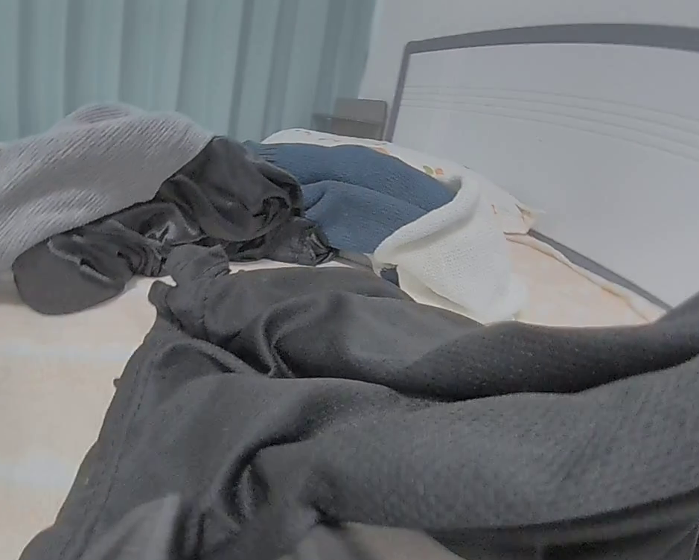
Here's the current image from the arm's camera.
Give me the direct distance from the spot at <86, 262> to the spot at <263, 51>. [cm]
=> ~141.6 cm
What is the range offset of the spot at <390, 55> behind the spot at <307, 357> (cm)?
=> ~119.7 cm
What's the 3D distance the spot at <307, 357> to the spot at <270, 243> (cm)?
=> ~22.1 cm
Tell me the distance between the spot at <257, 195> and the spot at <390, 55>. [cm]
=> ~129.7 cm
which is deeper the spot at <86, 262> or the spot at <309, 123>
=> the spot at <309, 123>
